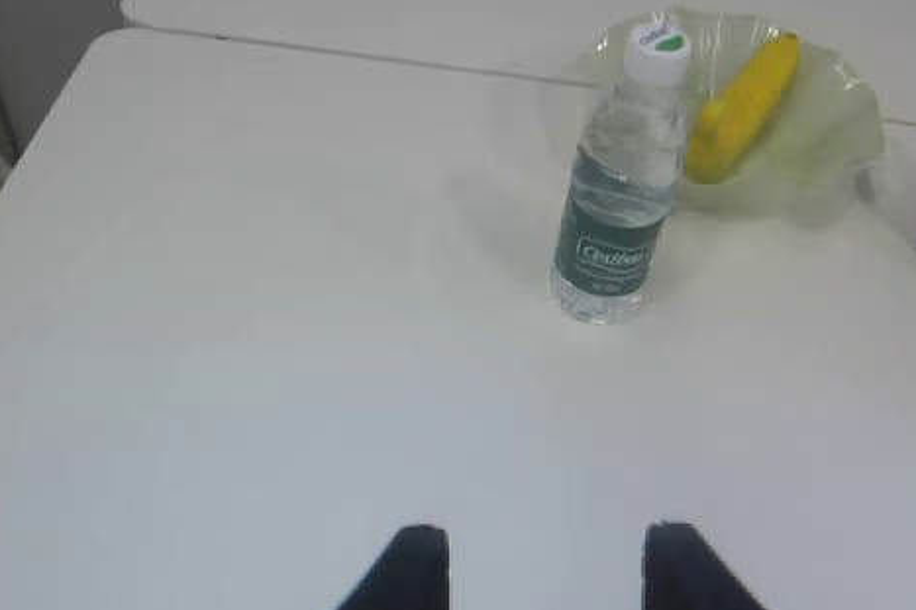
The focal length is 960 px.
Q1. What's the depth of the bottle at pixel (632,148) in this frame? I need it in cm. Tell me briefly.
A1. The estimated depth of the bottle at pixel (632,148) from the camera is 49.6 centimeters.

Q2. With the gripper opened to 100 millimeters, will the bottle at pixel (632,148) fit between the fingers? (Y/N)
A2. Y

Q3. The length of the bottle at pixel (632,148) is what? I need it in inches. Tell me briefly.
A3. End to end, the bottle at pixel (632,148) spans about 6.9 inches.

